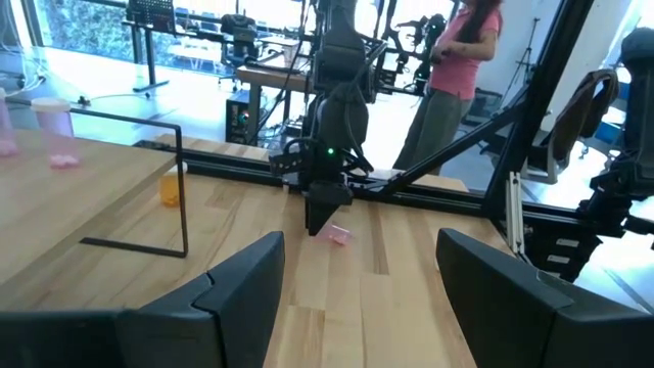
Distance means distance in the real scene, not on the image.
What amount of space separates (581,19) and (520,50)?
3822 millimetres

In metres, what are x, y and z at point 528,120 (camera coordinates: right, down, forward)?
(0.345, -0.117, 0.572)

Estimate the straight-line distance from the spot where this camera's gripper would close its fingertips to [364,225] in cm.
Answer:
47.2

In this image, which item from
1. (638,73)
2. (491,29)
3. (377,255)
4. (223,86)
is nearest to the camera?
(377,255)

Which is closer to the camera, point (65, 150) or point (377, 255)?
point (65, 150)

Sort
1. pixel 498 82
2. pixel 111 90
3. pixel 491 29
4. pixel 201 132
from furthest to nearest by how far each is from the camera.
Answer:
pixel 498 82 > pixel 111 90 > pixel 201 132 > pixel 491 29

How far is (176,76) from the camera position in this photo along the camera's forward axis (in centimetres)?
407.5

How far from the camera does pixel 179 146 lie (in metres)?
0.375

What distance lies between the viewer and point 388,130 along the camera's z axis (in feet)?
11.120

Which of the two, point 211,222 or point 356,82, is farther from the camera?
point 211,222

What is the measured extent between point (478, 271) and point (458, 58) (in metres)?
1.962

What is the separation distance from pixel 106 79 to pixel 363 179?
4260 millimetres

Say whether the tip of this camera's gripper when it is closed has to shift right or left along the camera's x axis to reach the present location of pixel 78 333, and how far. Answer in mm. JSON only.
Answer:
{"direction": "left", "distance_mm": 38}

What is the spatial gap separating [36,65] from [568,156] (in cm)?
519.6

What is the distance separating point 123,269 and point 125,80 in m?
4.294

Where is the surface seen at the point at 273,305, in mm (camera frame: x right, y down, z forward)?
(-16, 32, 90)

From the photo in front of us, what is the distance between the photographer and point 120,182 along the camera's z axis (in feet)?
0.995

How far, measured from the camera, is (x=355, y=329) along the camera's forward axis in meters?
0.377

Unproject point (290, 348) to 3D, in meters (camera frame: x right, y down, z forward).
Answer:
(-0.042, 0.168, 0.345)

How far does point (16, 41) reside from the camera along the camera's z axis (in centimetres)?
384.0

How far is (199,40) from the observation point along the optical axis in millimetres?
3816

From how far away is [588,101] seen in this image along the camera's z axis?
1.854 metres

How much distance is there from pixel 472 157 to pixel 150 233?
3.096 meters

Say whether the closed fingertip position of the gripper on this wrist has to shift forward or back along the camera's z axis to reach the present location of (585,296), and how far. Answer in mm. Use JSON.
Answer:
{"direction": "back", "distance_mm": 48}

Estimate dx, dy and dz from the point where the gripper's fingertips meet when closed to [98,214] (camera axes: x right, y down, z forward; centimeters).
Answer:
(-19.3, 0.2, 14.9)

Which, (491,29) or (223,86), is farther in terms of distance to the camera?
(223,86)

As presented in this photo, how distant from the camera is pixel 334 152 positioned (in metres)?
0.451
